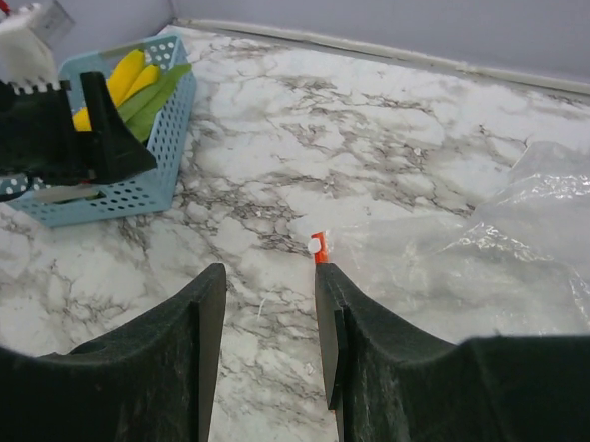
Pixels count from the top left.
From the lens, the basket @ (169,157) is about 51 cm away.
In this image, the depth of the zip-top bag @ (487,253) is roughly 39 cm.
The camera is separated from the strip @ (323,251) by 39 cm.
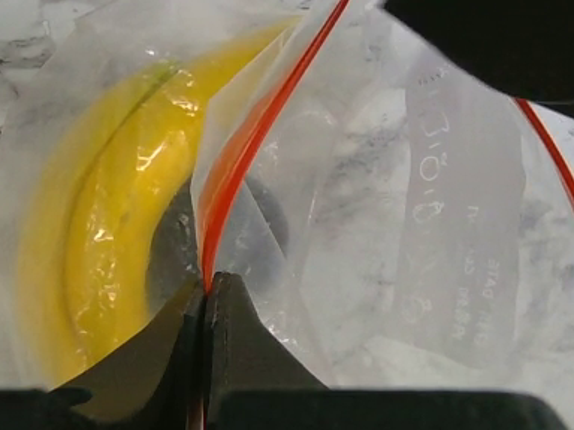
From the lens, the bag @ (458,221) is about 38 cm away.
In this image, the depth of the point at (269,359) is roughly 9 cm.
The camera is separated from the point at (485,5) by 9 cm.
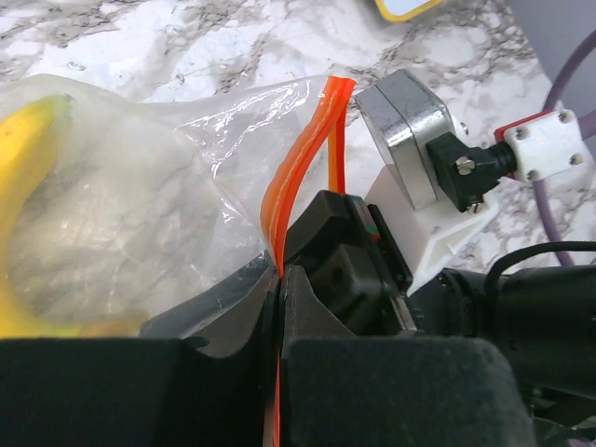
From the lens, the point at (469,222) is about 14 cm away.
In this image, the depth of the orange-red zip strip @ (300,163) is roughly 14 cm.
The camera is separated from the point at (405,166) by 13 cm.
